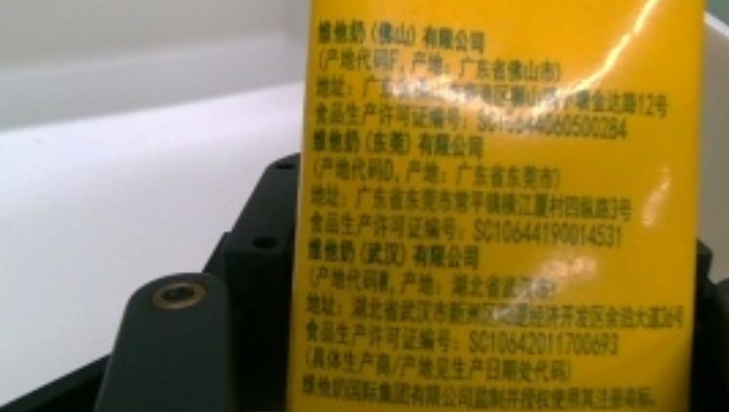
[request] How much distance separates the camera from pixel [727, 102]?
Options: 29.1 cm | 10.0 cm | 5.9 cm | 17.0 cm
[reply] 10.0 cm
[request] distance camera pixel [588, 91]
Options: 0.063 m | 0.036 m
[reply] 0.063 m
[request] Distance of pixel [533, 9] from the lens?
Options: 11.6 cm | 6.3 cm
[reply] 6.3 cm
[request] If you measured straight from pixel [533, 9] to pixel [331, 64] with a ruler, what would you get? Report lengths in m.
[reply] 0.023 m
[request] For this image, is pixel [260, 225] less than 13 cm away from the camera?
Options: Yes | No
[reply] Yes
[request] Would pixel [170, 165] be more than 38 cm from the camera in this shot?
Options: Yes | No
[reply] No
